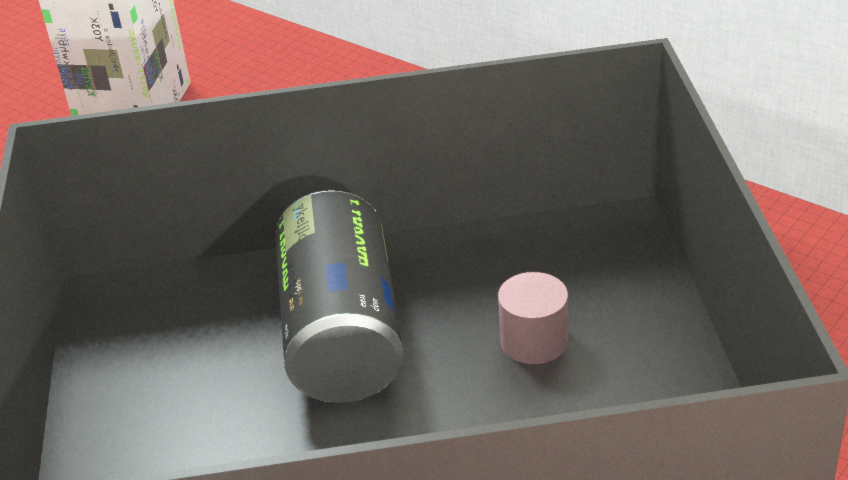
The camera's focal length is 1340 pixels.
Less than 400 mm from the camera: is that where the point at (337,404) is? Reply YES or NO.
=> NO
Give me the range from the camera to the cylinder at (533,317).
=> about 752 mm
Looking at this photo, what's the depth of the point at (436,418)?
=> about 746 mm
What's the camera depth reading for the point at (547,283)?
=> about 773 mm
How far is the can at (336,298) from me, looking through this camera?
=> about 731 mm
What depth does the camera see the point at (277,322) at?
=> about 818 mm
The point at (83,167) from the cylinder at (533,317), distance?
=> about 291 mm
